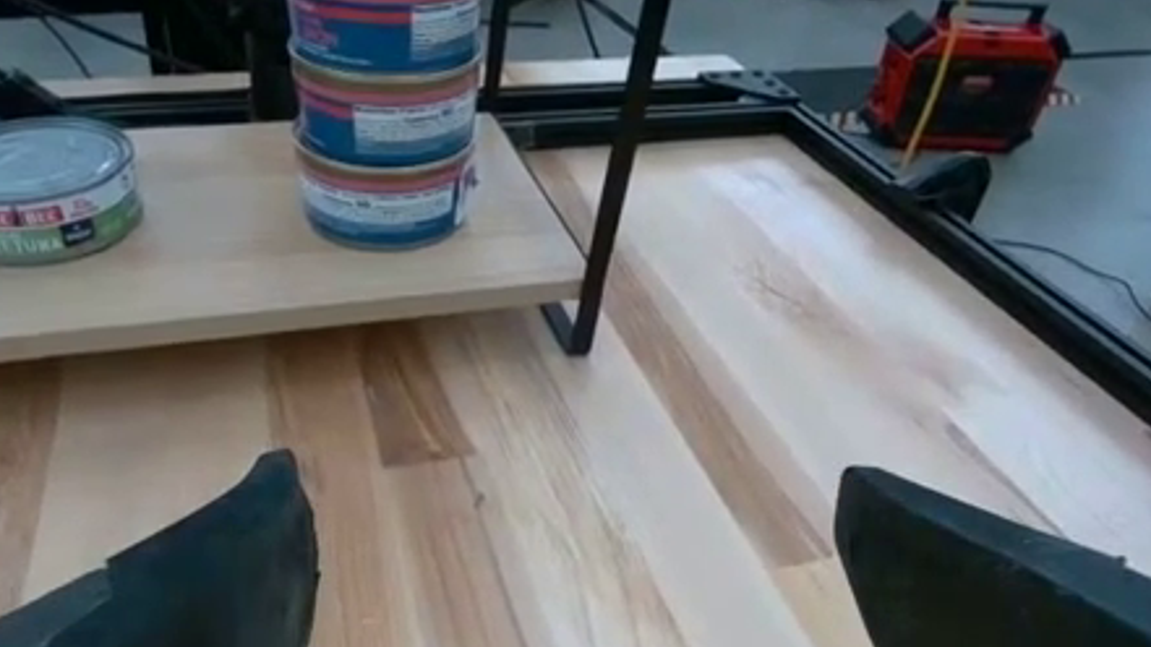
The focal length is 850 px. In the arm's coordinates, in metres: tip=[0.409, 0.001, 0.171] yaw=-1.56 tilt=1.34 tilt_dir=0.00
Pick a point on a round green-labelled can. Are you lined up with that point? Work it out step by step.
Round green-labelled can: pixel (32, 178)
Going straight down, the gripper lands: below the image
Gap right in the image: about -0.215 m
Gap up in the image: about 0.265 m
Image right, in the arm's axes = (cos(yaw), sin(yaw)) = (cos(-1.56), sin(-1.56)) = (0.011, -1.000)
Image up, in the arm's axes = (-sin(yaw), cos(yaw)) = (1.000, 0.011)
Move = gap right * image right + gap up * image up = -0.215 * (0.011, -1.000) + 0.265 * (1.000, 0.011) = (0.263, 0.218) m
Target = tip + move = (0.409, 0.001) + (0.263, 0.218) = (0.672, 0.219) m
Length of the move = sqrt(0.263^2 + 0.218^2) = 0.342 m
Lined up (within 0.02 m)? 0.342 >= 0.02, so no
